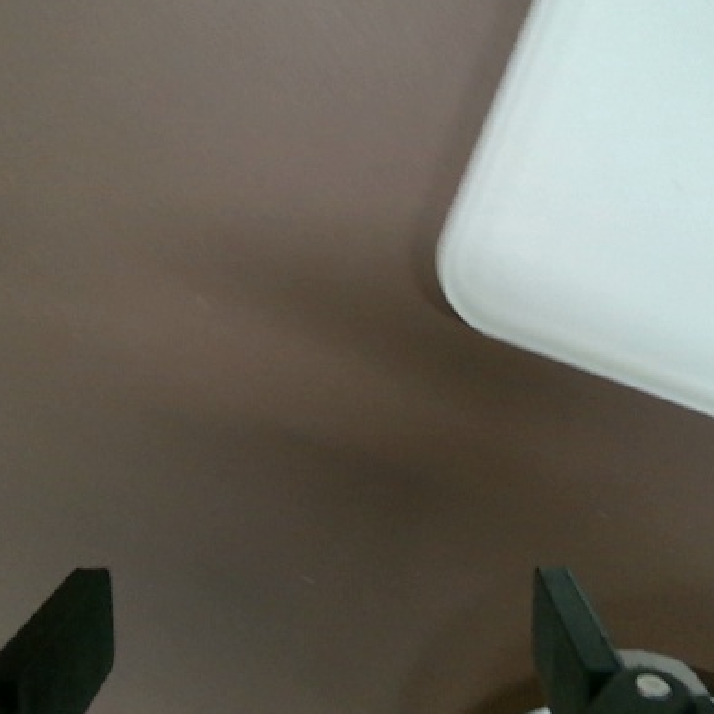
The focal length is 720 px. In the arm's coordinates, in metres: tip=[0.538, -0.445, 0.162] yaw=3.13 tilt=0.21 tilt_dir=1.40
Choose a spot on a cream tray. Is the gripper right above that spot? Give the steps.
Cream tray: at (696, 192)
Spot straight below the gripper: (358, 336)
Offset right in the picture ≈ 0.149 m
Offset up in the picture ≈ 0.065 m
Picture right, in the arm's axes = (cos(yaw), sin(yaw)) = (cos(3.13), sin(3.13)) = (-1.000, 0.012)
Picture up, in the arm's axes = (-sin(yaw), cos(yaw)) = (-0.012, -1.000)
Move = offset right · picture right + offset up · picture up = 0.149 · (-1.000, 0.012) + 0.065 · (-0.012, -1.000) = (-0.150, -0.063) m
Target = tip + move = (0.538, -0.445) + (-0.150, -0.063) = (0.388, -0.508) m
Length of the move = √((-0.150)² + (-0.063)²) = 0.163 m
Lined up (within 0.02 m)? 0.163 ≥ 0.02, so no
